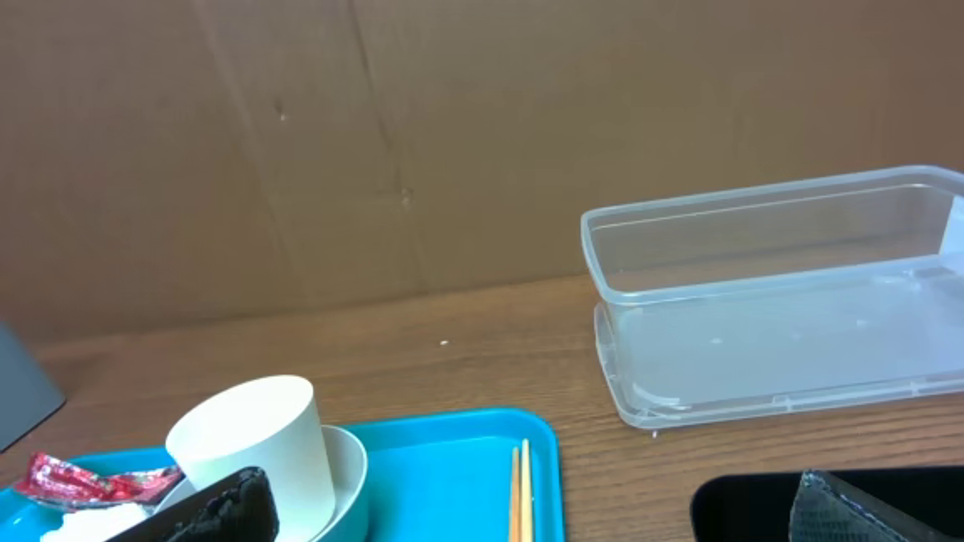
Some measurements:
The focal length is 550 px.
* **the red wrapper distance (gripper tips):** 0.43m
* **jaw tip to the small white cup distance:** 0.28m
